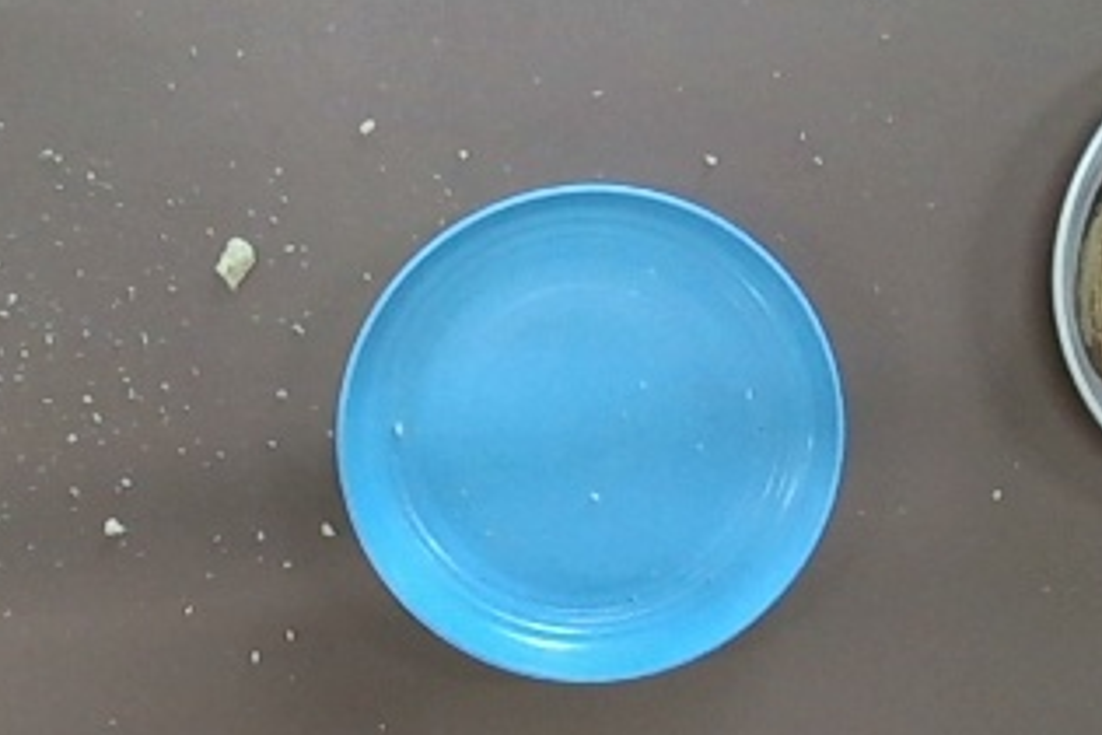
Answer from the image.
- width (the blue plate at x=589, y=411): 19.8 cm.
- the blue plate at x=589, y=411 distance from lens: 54.5 cm.
